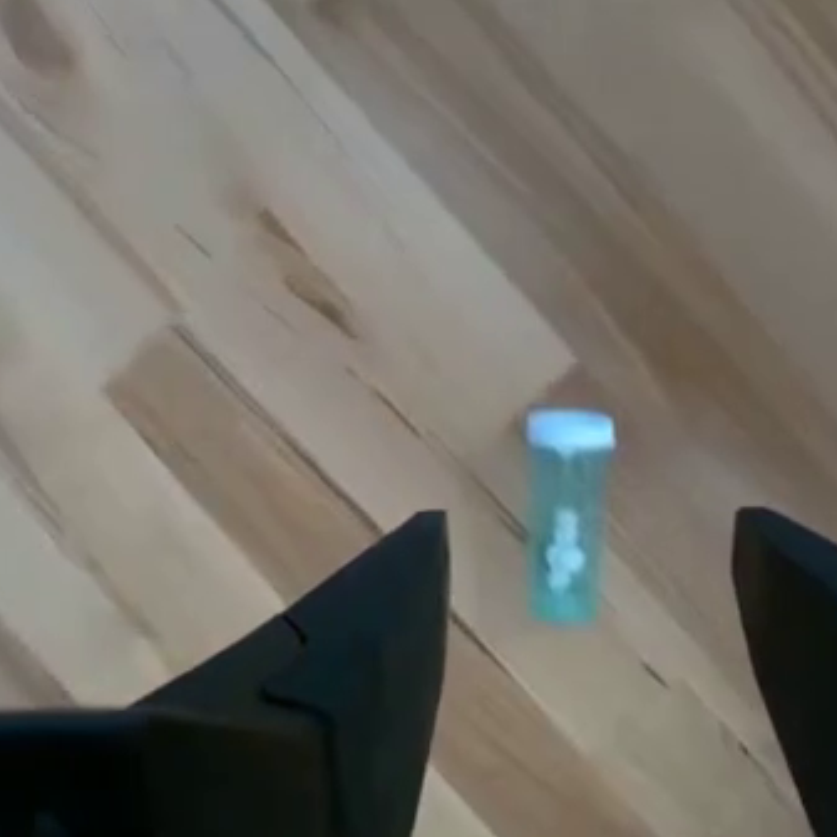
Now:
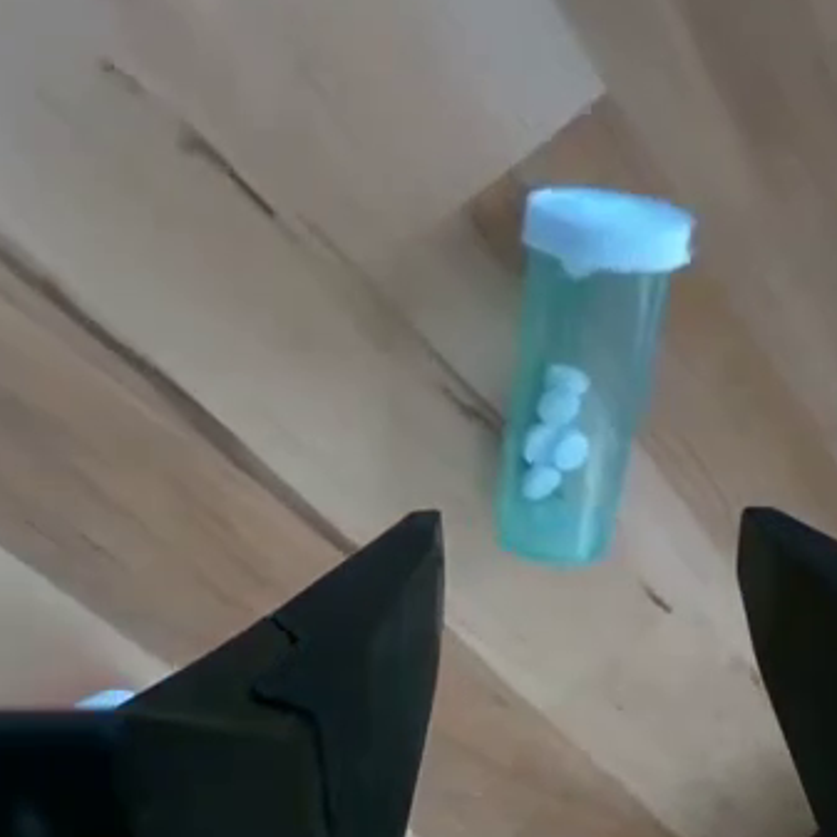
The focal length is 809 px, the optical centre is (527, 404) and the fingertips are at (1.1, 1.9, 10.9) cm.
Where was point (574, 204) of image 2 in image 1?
[551, 417]
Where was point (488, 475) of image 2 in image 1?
[526, 573]
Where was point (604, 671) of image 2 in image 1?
[622, 724]
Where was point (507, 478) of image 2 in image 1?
[536, 575]
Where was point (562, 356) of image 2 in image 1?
[561, 503]
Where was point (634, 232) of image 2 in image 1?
[579, 429]
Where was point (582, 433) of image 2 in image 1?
[579, 550]
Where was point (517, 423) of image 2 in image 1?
[538, 541]
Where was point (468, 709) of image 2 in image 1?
[540, 751]
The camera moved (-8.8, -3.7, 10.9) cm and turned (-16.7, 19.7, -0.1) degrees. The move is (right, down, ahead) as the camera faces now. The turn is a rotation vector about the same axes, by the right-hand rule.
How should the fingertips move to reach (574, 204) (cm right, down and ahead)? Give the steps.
Match in image 1: (551, 417)
Lens distortion: small
Without the rotation = (551, 417) rotated by (16.7, -19.7, 0.1) degrees = (257, 167)
Disparity in x = 257 - 574 = -317 px
Pixels from centre = 257 - 527 = -270 px
Depth = (focal length * move right - pixels from centre * move ahead) / disparity = (809 * (-8.8) - (-270) * 10.9) / (-317) = (-7119.2 - (-2943)) / (-317) = -4176.2 / (-317) = 13.2 cm
Right of the camera = (x - centre x) * depth / focal length = (574 - 527) * 13.2 / 809 = 0.8 cm
Down from the camera = (y - centre y) * depth / focal length = (204 - 404) * 13.2 / 809 = -3.3 cm
Offset = (right, down, depth) - fingertips = (0.8, -3.3, 13.2) - (1.1, 1.9, 10.9) = (-0.3, -5.2, 2.3) cm
Is that point where the fingertips would close? no
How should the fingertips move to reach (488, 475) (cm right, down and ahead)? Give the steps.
Match in image 1: (526, 573)
Lens distortion: small
Without the rotation = (526, 573) rotated by (16.7, -19.7, 0.1) degrees = (237, 335)
Disparity in x = 237 - 488 = -251 px
Pixels from centre = 237 - 527 = -290 px
Depth = (focal length * move right - pixels from centre * move ahead) / disparity = (809 * (-8.8) - (-290) * 10.9) / (-251) = (-7119.2 - (-3161)) / (-251) = -3958.2 / (-251) = 15.8 cm
Right of the camera = (x - centre x) * depth / focal length = (488 - 527) * 15.8 / 809 = -0.8 cm
Down from the camera = (y - centre y) * depth / focal length = (475 - 404) * 15.8 / 809 = 1.4 cm
Offset = (right, down, depth) - fingertips = (-0.8, 1.4, 15.8) - (1.1, 1.9, 10.9) = (-1.9, -0.5, 4.9) cm
Is that point where the fingertips would close? no
